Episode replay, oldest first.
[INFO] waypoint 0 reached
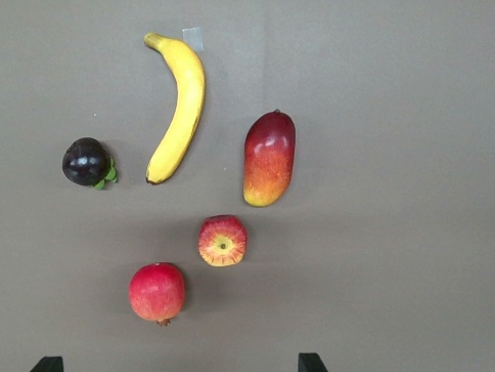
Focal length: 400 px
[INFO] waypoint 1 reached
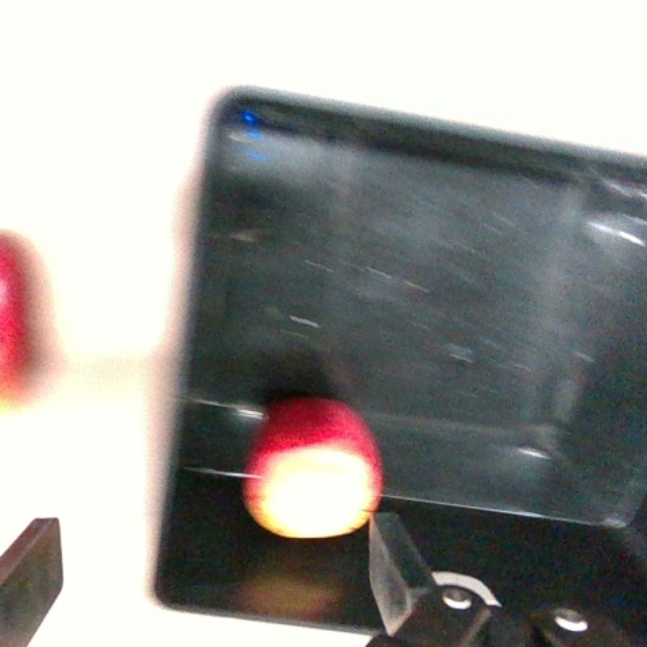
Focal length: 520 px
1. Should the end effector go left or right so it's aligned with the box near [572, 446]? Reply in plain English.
Hmm, right.
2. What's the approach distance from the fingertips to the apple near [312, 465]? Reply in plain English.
The apple near [312, 465] is 11.4 cm ahead.
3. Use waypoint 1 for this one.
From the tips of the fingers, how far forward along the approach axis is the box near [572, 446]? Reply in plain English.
The box near [572, 446]: 17.1 cm.
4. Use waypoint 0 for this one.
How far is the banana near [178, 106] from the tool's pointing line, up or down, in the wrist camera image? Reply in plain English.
Nudge it 16.7 cm up.
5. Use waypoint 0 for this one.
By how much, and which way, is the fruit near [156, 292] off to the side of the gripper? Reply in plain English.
It's 5.8 cm to the left.
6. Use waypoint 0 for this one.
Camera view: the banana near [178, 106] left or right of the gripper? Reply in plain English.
Left, as far as I can tell.
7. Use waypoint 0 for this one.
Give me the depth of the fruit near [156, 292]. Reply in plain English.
It's roughly 51.5 cm from the lens.
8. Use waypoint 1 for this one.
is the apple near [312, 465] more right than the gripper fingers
yes
